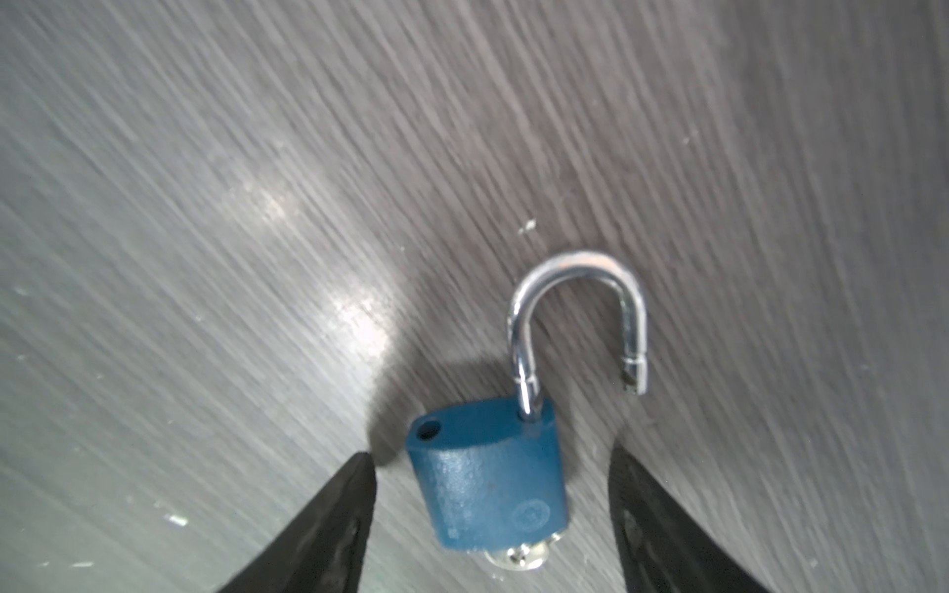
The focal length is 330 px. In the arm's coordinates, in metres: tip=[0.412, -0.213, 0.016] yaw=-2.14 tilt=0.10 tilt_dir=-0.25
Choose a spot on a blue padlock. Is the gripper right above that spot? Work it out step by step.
Blue padlock: at (482, 449)
Where the gripper would land: (484, 474)
Gap right in the image ≈ 0.000 m
Gap up in the image ≈ 0.019 m
Image right, in the arm's axes = (cos(yaw), sin(yaw)) = (cos(-2.14), sin(-2.14)) = (-0.539, -0.842)
Image up, in the arm's axes = (-sin(yaw), cos(yaw)) = (0.842, -0.539)
Move = gap right * image right + gap up * image up = 0.000 * (-0.539, -0.842) + 0.019 * (0.842, -0.539) = (0.016, -0.010) m
New position = tip + move = (0.412, -0.213) + (0.016, -0.010) = (0.428, -0.223) m
Distance to move = sqrt(0.016^2 + (-0.010)^2) = 0.019 m
Lined up (within 0.02 m)? 0.019 < 0.02, so yes
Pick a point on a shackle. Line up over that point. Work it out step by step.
Shackle: at (575, 264)
Where the gripper would land: (484, 474)
Gap right in the image ≈ 0.020 m
Gap up in the image ≈ 0.059 m
Image right, in the arm's axes = (cos(yaw), sin(yaw)) = (cos(-2.14), sin(-2.14)) = (-0.539, -0.842)
Image up, in the arm's axes = (-sin(yaw), cos(yaw)) = (0.842, -0.539)
Move = gap right * image right + gap up * image up = 0.020 * (-0.539, -0.842) + 0.059 * (0.842, -0.539) = (0.039, -0.049) m
New position = tip + move = (0.412, -0.213) + (0.039, -0.049) = (0.451, -0.262) m
Distance to move = sqrt(0.039^2 + (-0.049)^2) = 0.063 m
Lined up before moving (within 0.02 m)? 0.063 >= 0.02, so no
